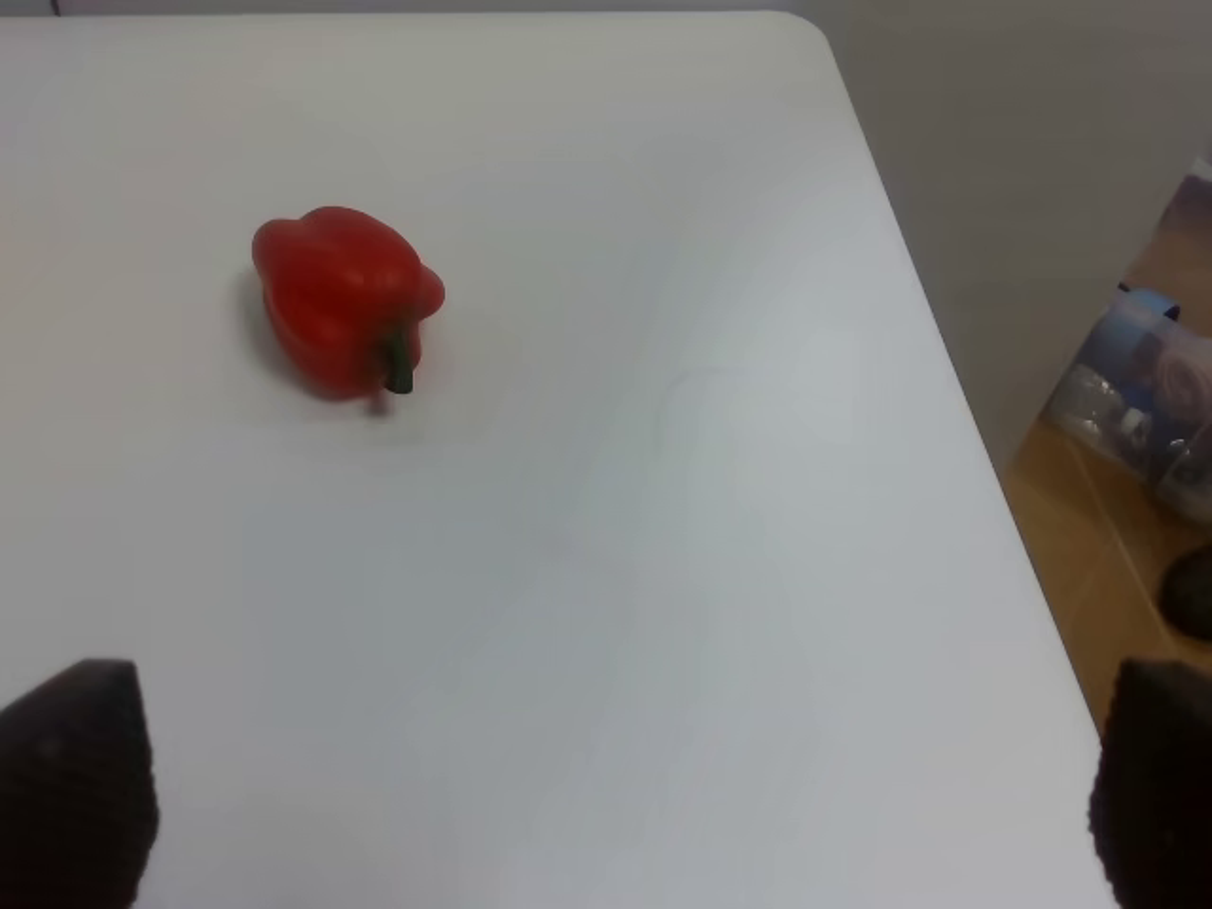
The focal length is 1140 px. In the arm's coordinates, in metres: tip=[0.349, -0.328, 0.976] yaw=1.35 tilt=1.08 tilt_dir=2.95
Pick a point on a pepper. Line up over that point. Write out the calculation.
Pepper: pixel (351, 292)
Where the gripper would land: below the image
Gap right in the image ≈ -0.098 m
Gap up in the image ≈ 0.246 m
Image right, in the arm's axes = (cos(yaw), sin(yaw)) = (cos(1.35), sin(1.35)) = (0.219, 0.976)
Image up, in the arm's axes = (-sin(yaw), cos(yaw)) = (-0.976, 0.219)
Move = gap right × image right + gap up × image up = -0.098 × (0.219, 0.976) + 0.246 × (-0.976, 0.219) = (-0.262, -0.042) m
Goal = tip + move = (0.349, -0.328) + (-0.262, -0.042) = (0.087, -0.370) m
Length of the move = √((-0.262)² + (-0.042)²) = 0.265 m
Lined up before moving (within 0.02 m)? 0.265 ≥ 0.02, so no
